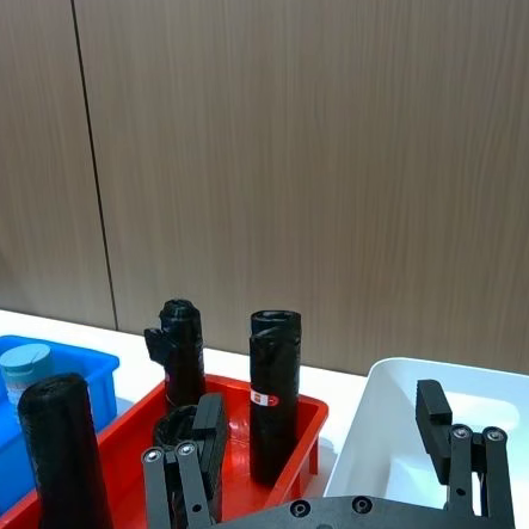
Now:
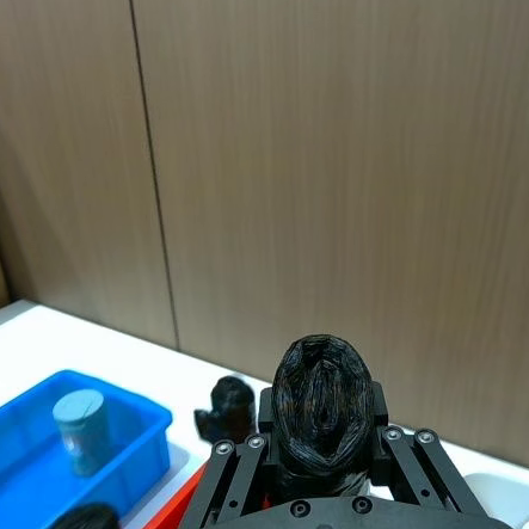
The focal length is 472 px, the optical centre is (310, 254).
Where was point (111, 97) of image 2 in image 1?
[52, 86]
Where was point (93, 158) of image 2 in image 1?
[32, 145]
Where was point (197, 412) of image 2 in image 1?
[147, 330]
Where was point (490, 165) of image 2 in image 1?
[384, 123]
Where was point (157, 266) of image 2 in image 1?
[95, 247]
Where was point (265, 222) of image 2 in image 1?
[200, 191]
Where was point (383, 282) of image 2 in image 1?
[306, 234]
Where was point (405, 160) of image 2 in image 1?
[318, 125]
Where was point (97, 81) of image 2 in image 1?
[38, 72]
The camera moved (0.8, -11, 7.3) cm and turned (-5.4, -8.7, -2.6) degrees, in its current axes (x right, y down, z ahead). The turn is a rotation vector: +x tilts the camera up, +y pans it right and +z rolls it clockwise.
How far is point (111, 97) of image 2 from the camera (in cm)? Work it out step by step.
In image 1: (52, 86)
Lens distortion: small
With the camera's turn undone = (52, 86) rotated by (5.4, 8.7, 2.6) degrees = (139, 38)
Parallax in y = 38 - 97 = -59 px
Pixels from centre = 38 - 254 = -216 px
Depth = (focal length · move down - pixels from centre · move ahead) / parallax = (472 · (-11) - (-216) · 7.3) / (-59) = (-5192 - (-1576.8)) / (-59) = -3615.2 / (-59) = 61.3 cm
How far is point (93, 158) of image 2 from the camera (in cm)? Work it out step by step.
In image 1: (32, 145)
Lens distortion: small
With the camera's turn undone = (32, 145) rotated by (5.4, 8.7, 2.6) degrees = (121, 96)
Parallax in y = 96 - 158 = -62 px
Pixels from centre = 96 - 254 = -158 px
Depth = (focal length · move down - pixels from centre · move ahead) / parallax = (472 · (-11) - (-158) · 7.3) / (-62) = (-5192 - (-1153.4)) / (-62) = -4038.6 / (-62) = 65.1 cm
